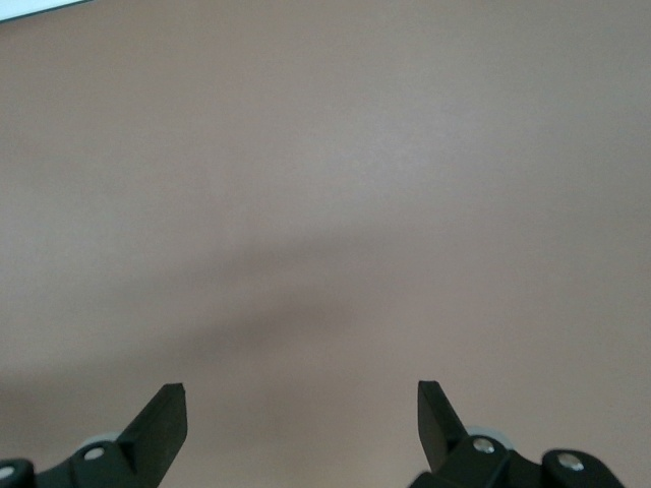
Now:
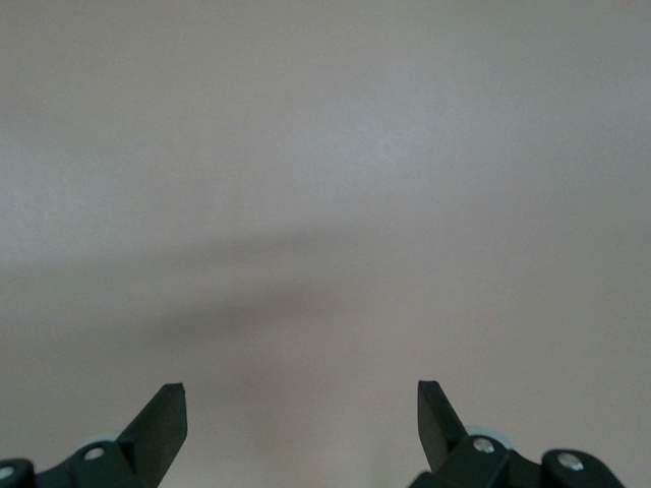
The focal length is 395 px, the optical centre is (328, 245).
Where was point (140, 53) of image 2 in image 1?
[139, 87]
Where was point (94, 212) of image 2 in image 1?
[104, 255]
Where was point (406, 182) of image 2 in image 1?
[429, 195]
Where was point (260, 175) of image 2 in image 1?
[273, 201]
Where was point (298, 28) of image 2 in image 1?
[300, 44]
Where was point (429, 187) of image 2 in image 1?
[455, 198]
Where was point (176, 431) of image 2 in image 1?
on the gripper
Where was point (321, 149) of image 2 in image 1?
[335, 168]
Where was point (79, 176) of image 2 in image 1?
[87, 219]
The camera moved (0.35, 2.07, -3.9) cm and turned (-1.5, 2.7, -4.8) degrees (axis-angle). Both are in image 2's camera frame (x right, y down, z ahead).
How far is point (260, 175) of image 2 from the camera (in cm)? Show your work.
In image 1: (273, 201)
Lens distortion: small
Without the rotation = (273, 201) rotated by (1.5, -2.7, 4.8) degrees = (258, 185)
Disparity in y = 185 − 175 = 10 px
Pixels from centre = 185 − 245 = -60 px
Depth = (focal length × move down − pixels from centre × move ahead) / disparity = (395 × 2.07 − (-60) × (-3.9)) / 10 = (817.65 − 234) / 10 = 583.65 / 10 = 58.4 cm
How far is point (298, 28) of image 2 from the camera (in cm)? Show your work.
In image 1: (300, 44)
Lens distortion: small
Without the rotation = (300, 44) rotated by (1.5, -2.7, 4.8) degrees = (298, 28)
Disparity in x = 298 − 298 = 0 px, too small to triangulate
Depth ≈ 55.1 cm
